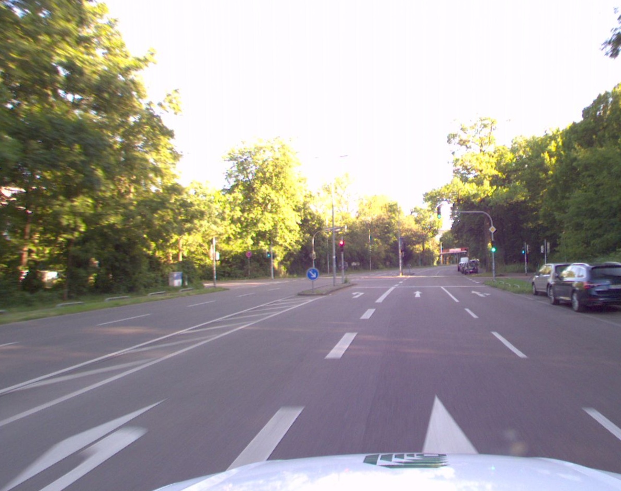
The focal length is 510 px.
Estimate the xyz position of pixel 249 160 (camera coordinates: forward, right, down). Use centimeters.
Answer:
(5505, -585, -868)

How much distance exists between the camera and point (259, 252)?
56547 millimetres

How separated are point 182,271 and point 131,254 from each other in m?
6.94

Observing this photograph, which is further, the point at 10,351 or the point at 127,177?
the point at 127,177

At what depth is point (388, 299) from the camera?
2164cm

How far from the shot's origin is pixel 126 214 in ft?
89.4

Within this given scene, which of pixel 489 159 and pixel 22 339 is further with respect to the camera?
pixel 489 159

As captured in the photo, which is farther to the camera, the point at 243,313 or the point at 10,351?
the point at 243,313

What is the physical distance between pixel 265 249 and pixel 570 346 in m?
46.9

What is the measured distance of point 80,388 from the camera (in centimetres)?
706

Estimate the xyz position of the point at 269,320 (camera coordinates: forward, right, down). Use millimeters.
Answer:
(14745, -1058, 2100)

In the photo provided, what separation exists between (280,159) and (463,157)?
18869 mm

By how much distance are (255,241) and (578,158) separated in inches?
1454

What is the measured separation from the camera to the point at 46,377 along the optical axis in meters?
7.91

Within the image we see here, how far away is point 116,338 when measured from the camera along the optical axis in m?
12.0

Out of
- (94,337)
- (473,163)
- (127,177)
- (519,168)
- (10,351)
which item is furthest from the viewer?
(519,168)

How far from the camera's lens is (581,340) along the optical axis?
9.09 m

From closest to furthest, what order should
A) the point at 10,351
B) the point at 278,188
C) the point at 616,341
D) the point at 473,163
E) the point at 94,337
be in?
the point at 616,341 < the point at 10,351 < the point at 94,337 < the point at 473,163 < the point at 278,188

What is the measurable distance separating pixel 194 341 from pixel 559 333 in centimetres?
770

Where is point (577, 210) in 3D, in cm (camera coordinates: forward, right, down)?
(2997, 1699, -226)

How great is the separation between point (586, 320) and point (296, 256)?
5357 cm

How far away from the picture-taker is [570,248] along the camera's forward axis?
94.6 ft

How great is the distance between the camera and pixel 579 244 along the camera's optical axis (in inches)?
1134
